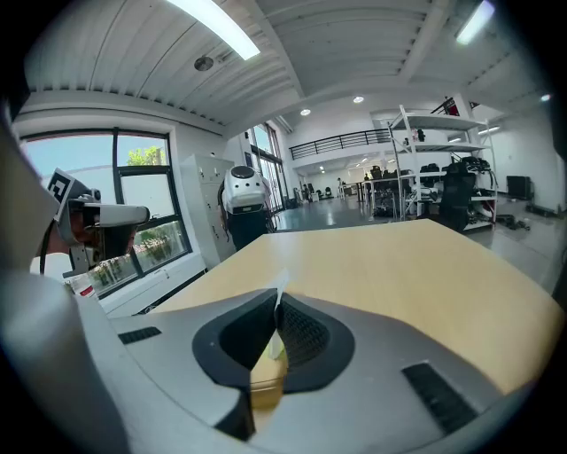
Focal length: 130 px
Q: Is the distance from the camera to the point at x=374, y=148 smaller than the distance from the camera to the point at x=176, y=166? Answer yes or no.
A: no
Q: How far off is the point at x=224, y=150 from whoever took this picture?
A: 258 cm
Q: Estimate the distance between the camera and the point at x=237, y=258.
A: 58 cm
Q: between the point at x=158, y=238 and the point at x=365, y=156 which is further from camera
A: the point at x=365, y=156
